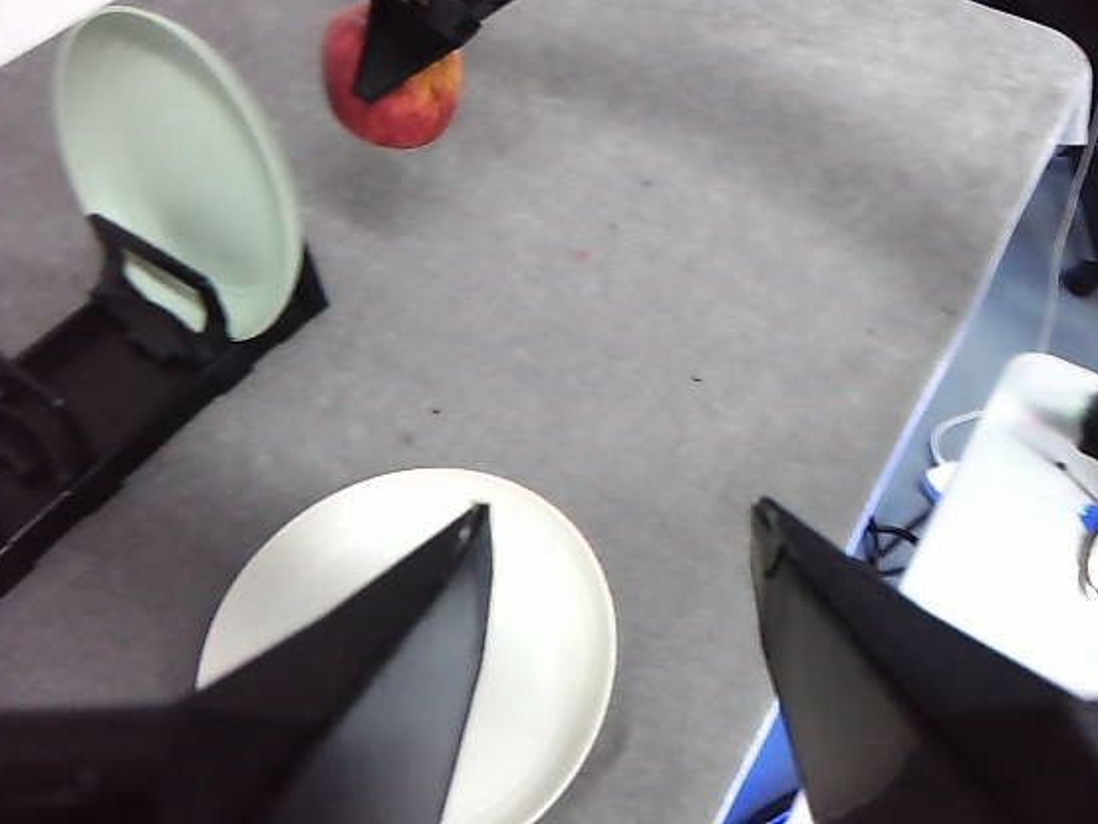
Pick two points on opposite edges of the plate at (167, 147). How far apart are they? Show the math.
True size ≈ 18.9 cm
Opposite edges: (60, 52), (300, 260)
Size in pixels = √((300 − 60)² + (260 − 52)²) = 318 px
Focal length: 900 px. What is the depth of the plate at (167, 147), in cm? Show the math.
Depth = focal length × true size ÷ size in pixels = 900 × 18.9 ÷ 318 = 53.5 cm
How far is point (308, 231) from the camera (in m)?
0.645
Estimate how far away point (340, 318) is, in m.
0.599
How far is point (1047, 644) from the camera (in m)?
0.479
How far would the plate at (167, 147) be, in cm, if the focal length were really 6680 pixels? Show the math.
Depth = focal length × true size ÷ size in pixels = 6680 × 18.9 ÷ 318 = 397.0 cm
